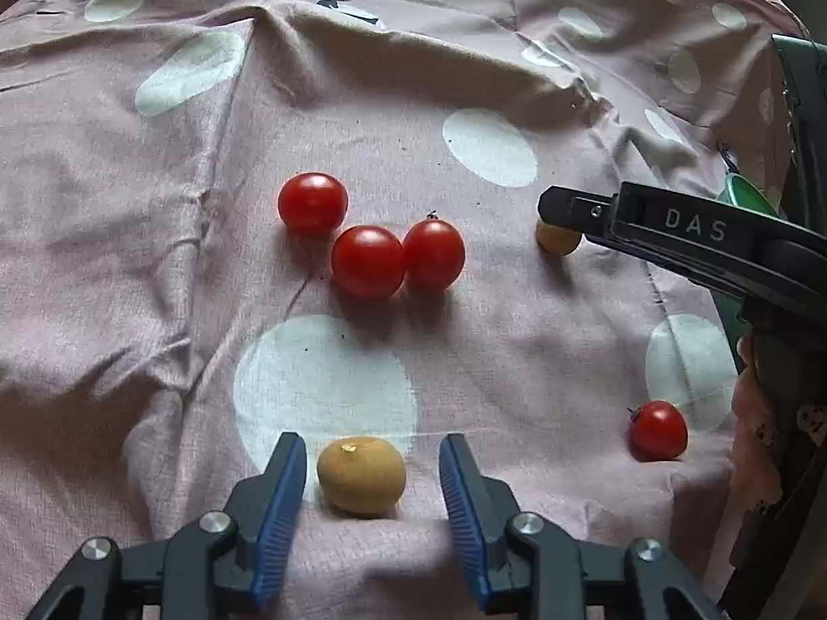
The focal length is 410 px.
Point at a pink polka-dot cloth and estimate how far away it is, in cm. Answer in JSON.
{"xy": [123, 225], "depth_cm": 13.0}
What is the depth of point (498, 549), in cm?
7.2
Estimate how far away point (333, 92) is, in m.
0.21
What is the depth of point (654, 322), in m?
0.20
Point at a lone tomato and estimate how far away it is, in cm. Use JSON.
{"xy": [658, 431], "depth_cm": 15.8}
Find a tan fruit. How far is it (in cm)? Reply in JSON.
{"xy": [362, 474], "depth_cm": 11.7}
